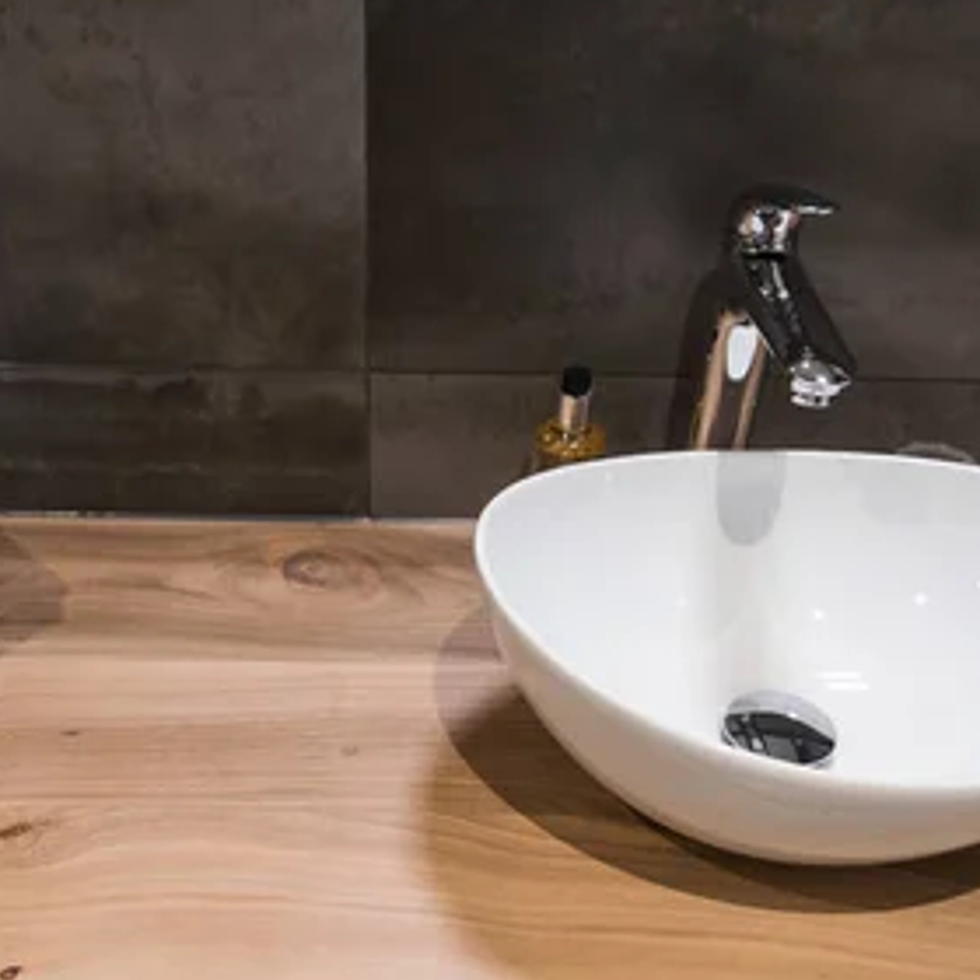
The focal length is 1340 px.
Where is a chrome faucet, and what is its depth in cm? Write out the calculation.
Pixel: (768, 320)
Endpoints: (743, 446), (789, 187)
Apparent size = sqrt((789 - 743)^2 + (446 - 187)^2) = 263 px
True size: about 15.2 cm
Depth = focal length * true size / apparent size = 1340 * 15.2 / 263 = 77.4 cm
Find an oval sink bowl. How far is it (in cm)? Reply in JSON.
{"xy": [841, 642], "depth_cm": 83.7}
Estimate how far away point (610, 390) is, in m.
0.927
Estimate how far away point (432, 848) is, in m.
0.711
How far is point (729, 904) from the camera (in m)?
0.687
